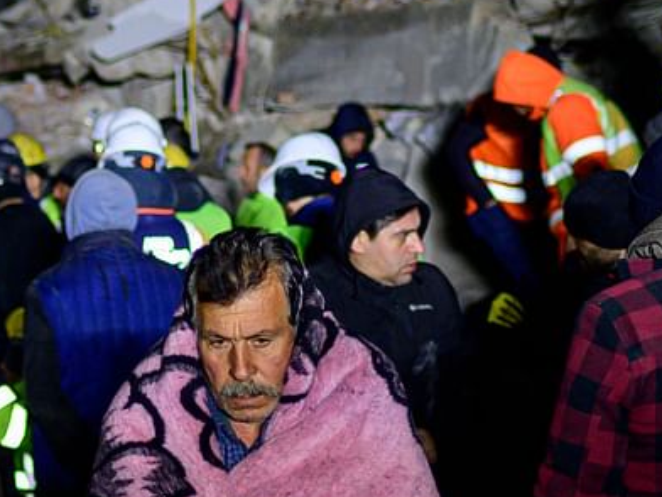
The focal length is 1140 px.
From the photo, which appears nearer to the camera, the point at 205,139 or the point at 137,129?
the point at 137,129

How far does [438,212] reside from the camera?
8722 millimetres

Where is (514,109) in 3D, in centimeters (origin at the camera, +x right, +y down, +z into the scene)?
(95, -72, 595)

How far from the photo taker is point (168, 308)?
4.26 meters

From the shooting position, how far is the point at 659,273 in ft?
9.09

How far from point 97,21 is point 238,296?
10169 mm

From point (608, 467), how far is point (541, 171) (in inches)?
141

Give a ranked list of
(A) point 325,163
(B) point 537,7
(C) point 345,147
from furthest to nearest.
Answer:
(B) point 537,7, (C) point 345,147, (A) point 325,163

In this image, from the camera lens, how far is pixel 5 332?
5.68 metres

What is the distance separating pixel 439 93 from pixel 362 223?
5.73 meters

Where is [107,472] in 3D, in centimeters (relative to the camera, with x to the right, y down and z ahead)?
(-47, 47, 237)

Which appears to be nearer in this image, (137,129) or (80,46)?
(137,129)

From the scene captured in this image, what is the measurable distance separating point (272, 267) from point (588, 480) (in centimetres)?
91

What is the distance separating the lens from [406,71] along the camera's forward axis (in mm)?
9955

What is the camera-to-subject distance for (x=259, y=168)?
26.3 feet

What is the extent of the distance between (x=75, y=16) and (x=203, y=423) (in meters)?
11.6

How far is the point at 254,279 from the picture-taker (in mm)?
2586

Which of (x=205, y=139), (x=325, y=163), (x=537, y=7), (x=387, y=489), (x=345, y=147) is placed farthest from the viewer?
(x=205, y=139)

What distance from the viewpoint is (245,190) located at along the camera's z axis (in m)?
8.30

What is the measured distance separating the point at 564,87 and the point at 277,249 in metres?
2.94

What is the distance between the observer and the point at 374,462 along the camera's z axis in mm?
2487

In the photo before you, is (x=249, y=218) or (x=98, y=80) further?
(x=98, y=80)

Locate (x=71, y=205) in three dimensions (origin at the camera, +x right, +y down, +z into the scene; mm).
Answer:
(-1049, -174, 4581)
